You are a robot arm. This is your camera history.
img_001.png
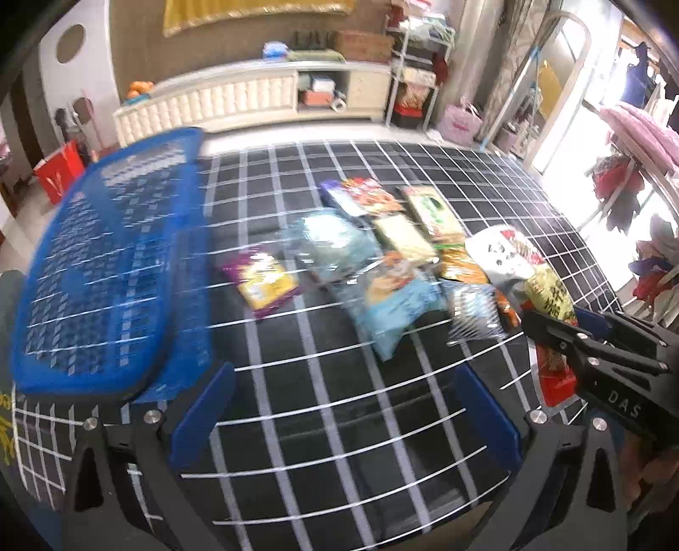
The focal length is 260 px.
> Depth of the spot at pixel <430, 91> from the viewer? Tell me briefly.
Looks like 129.0 centimetres.
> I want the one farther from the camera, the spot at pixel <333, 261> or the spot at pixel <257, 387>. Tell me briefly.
The spot at pixel <333, 261> is farther.
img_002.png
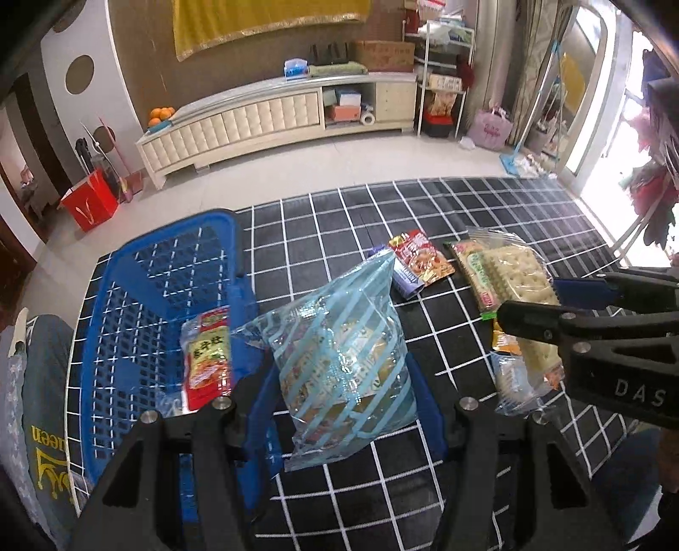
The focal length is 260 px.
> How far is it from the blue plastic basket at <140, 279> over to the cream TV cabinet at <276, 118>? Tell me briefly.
That's roughly 133.3 centimetres.
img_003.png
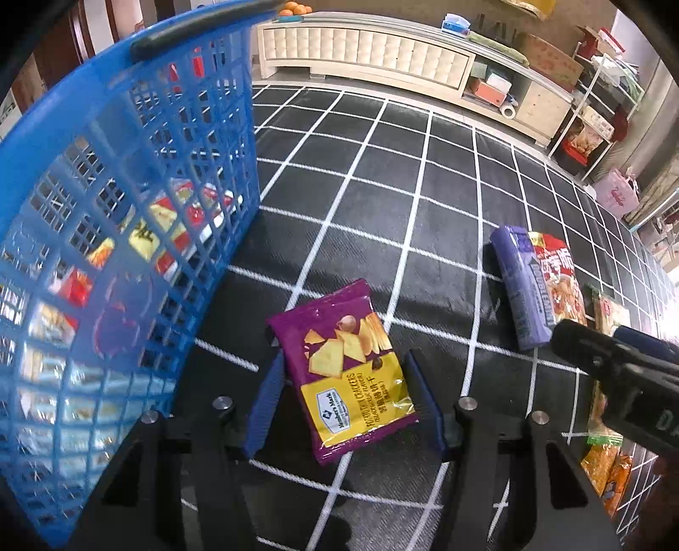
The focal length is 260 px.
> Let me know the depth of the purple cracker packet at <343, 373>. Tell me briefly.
About 10.3 centimetres.
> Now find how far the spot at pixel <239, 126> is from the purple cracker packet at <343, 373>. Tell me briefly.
Close to 11.9 centimetres.
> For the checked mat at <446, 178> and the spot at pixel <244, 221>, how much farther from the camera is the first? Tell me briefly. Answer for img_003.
The checked mat at <446, 178> is 3.7 centimetres farther back.
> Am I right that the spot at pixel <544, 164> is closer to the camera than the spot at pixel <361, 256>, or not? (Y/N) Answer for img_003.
N
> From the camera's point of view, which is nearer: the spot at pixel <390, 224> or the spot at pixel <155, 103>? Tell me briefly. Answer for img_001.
Closer: the spot at pixel <390, 224>
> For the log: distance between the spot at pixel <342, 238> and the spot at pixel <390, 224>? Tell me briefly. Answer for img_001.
Roughly 8.3 centimetres in a straight line.
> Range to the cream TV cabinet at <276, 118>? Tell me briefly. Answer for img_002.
Close to 119.7 centimetres.
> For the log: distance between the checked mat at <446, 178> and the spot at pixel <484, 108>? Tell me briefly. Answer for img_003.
That's roughly 130.9 centimetres.
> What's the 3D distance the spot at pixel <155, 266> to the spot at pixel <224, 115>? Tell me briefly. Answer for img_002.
Roughly 128.9 centimetres in a straight line.
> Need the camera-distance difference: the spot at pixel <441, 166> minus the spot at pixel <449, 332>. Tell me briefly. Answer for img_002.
94.7 centimetres behind.
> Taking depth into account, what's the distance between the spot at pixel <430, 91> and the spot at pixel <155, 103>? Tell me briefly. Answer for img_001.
I get 166.8 centimetres.
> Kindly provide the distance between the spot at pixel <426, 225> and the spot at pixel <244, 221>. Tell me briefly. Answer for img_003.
Straight line: 11.3 centimetres.
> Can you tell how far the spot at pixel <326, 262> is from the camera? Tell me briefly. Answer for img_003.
Somewhere near 14.3 centimetres.
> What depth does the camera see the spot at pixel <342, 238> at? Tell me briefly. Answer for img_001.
It's about 25.1 centimetres away.
